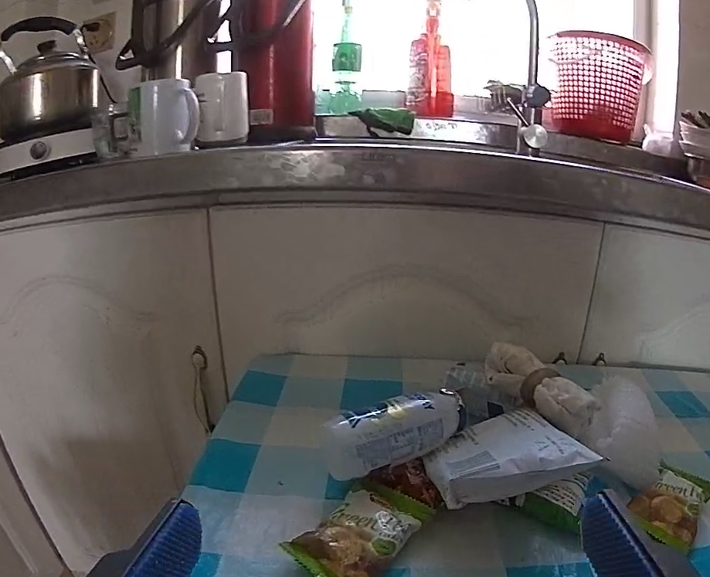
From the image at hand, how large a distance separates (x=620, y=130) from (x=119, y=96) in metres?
1.02

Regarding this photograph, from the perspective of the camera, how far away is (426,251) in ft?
1.52

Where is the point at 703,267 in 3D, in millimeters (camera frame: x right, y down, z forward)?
(408, -43, 453)

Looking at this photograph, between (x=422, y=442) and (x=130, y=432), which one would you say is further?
(x=130, y=432)

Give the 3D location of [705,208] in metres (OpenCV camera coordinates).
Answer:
(0.372, -0.105, 0.407)

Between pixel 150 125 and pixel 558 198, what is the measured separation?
46.1 cm

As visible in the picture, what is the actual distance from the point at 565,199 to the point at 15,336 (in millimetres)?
665

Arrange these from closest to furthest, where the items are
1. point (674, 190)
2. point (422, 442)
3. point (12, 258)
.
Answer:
1. point (422, 442)
2. point (674, 190)
3. point (12, 258)

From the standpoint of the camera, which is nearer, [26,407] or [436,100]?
[26,407]

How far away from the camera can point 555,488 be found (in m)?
0.27

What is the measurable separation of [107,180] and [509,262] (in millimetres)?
414

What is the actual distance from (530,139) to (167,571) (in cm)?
81.7

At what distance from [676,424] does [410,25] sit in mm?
959

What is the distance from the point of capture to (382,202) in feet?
1.48

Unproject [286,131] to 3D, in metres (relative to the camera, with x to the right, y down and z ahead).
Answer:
(-0.117, -0.266, 0.765)

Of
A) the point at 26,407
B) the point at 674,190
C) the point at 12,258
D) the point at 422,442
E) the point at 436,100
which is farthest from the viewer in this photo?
the point at 436,100

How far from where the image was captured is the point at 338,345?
499mm

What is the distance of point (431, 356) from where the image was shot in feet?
1.64

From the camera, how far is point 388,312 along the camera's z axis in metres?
0.49

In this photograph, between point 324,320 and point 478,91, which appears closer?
point 324,320

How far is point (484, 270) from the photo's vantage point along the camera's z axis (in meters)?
0.47

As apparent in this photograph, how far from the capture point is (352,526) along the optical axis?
0.24 metres

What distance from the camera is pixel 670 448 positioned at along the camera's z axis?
332mm
